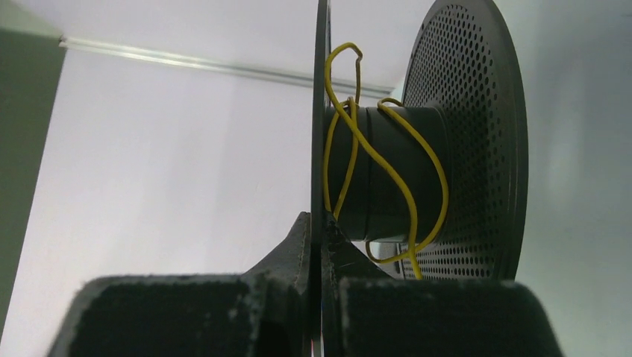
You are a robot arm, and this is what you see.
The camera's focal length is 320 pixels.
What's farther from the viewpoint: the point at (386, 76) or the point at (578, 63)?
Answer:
point at (386, 76)
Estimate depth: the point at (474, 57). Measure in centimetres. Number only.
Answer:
15.1
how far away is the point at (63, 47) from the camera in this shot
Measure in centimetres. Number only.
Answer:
92.0
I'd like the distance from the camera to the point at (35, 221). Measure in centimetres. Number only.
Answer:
88.0
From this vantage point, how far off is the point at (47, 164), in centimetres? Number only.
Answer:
89.3
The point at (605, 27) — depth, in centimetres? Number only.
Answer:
23.7
